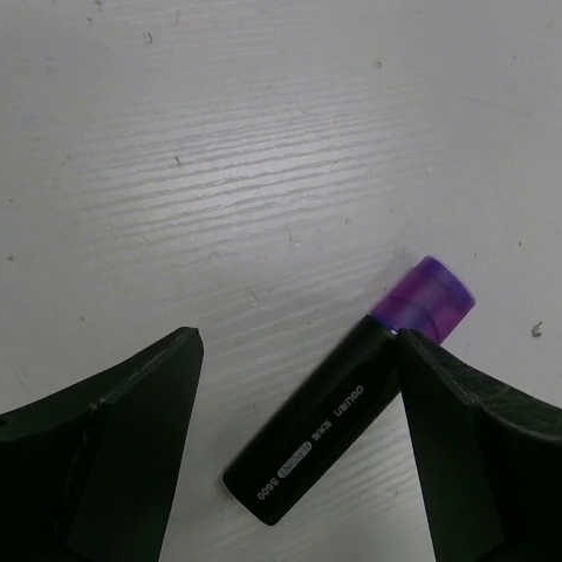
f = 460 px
How far are the fingers' ends from the dark purple-ended marker at pixel (317, 433) in m? Answer in a sentence. Answer: I estimate 0.032 m.
